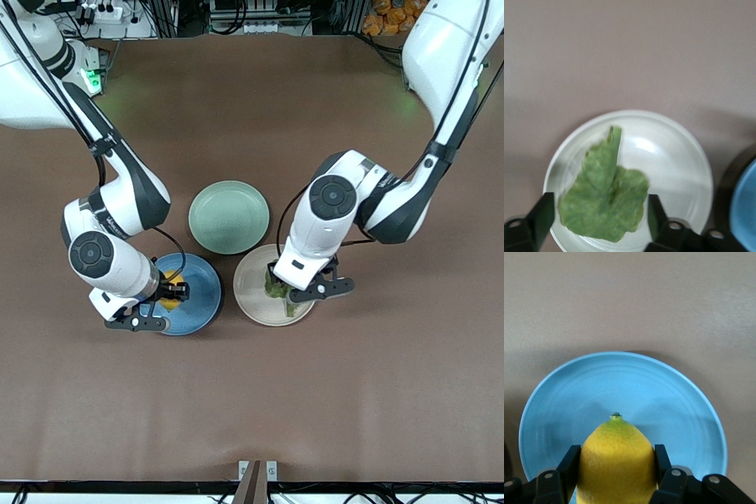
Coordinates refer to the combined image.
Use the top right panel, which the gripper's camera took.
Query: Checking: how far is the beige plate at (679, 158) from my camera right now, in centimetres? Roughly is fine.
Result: ~27 cm
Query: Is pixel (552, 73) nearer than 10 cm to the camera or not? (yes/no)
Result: no
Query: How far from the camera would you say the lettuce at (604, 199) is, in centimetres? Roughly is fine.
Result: ~25 cm
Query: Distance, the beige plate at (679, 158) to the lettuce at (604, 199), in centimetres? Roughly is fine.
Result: ~10 cm
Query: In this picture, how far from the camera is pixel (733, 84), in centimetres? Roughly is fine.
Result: ~29 cm
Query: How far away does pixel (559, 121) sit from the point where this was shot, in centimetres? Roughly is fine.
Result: ~25 cm
